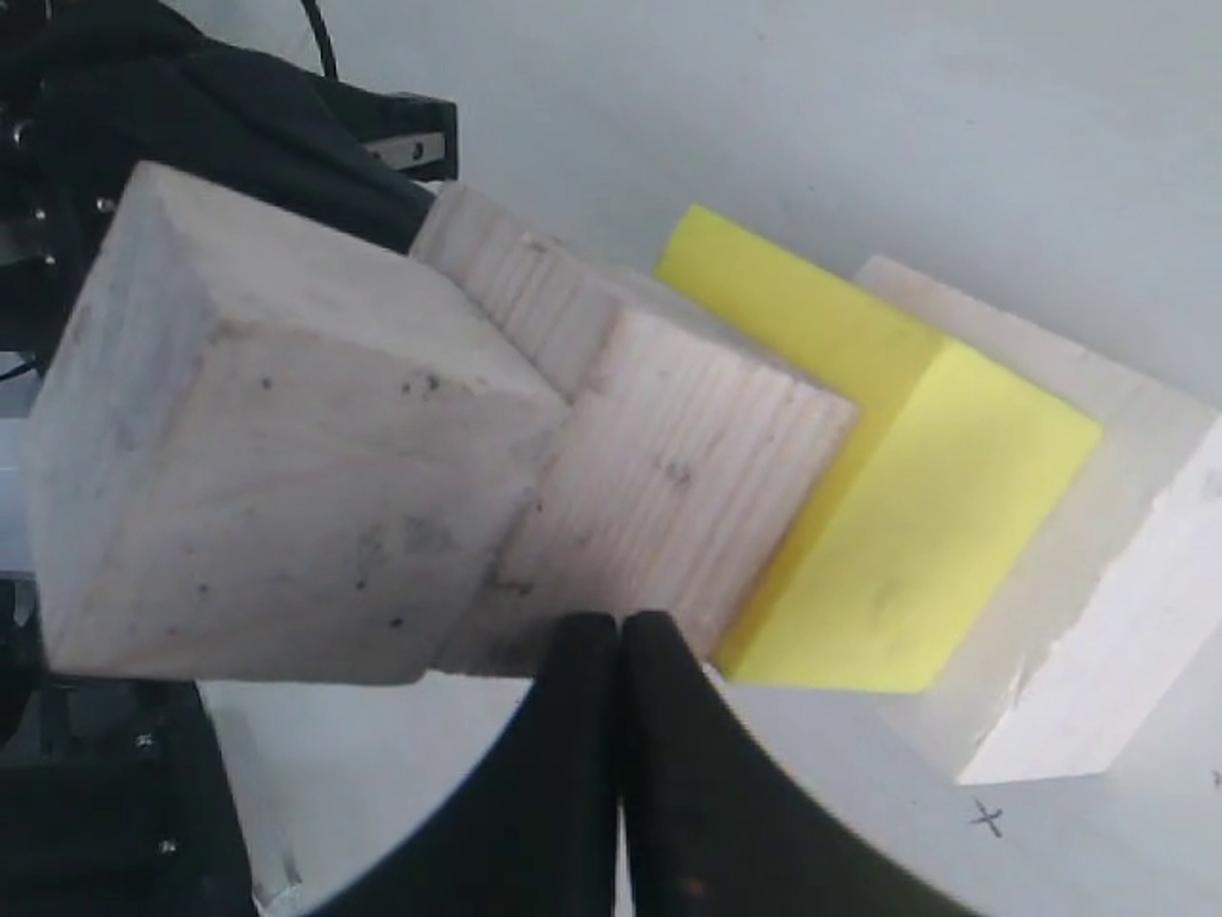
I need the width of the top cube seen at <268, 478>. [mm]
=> 53mm
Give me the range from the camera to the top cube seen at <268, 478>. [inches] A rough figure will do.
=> 3in
